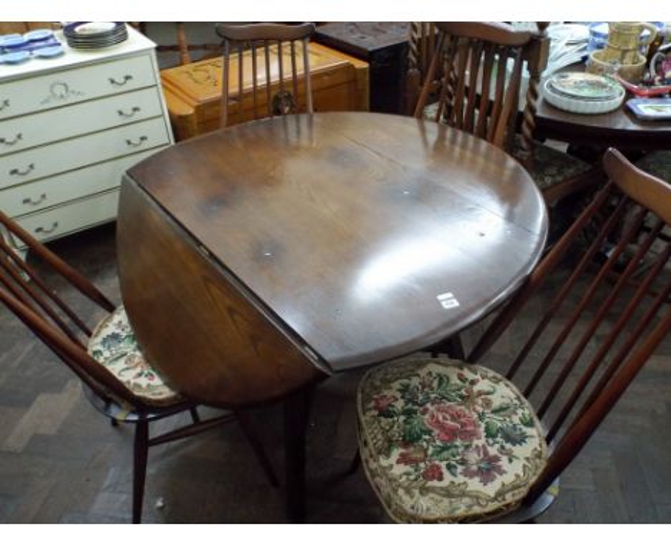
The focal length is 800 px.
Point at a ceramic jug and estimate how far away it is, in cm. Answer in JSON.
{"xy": [628, 40], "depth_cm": 254.3}
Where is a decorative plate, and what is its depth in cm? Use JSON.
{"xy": [581, 102], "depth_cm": 241.6}
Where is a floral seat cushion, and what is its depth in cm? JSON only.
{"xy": [446, 440], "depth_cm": 180.3}
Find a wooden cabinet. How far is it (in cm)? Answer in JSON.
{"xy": [207, 89], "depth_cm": 312.1}
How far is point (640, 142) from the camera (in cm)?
237.7
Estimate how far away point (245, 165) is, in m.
2.174
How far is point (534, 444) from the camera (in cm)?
180.4
